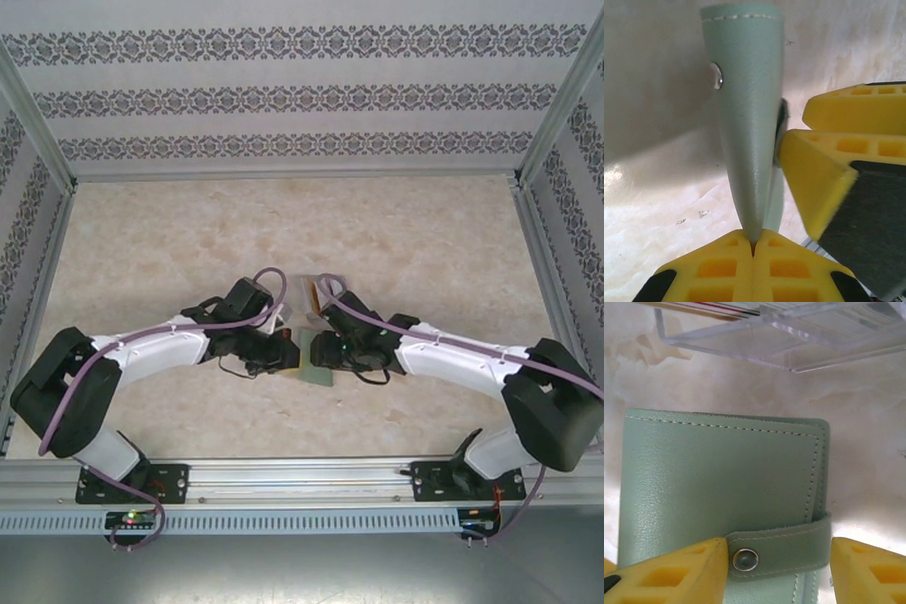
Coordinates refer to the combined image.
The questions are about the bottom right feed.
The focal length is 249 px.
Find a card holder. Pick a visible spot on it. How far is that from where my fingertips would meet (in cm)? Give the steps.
Where the fingertips would meet: at (779, 549), depth ≈ 9.3 cm
Card holder: at (721, 478), depth ≈ 9.5 cm
Forward = object depth − fingertip depth = 9.5 − 9.3 = 0.2 cm
Right of the fingertips ≈ -2.2 cm
Down from the fingertips ≈ -2.7 cm
Straight-line distance = √(forward² + right² + down²) = √(0.2² + (-2.2)² + (-2.7)²) = 3.5 cm
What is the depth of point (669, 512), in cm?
9.3
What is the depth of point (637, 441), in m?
0.086
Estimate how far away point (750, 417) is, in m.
0.094
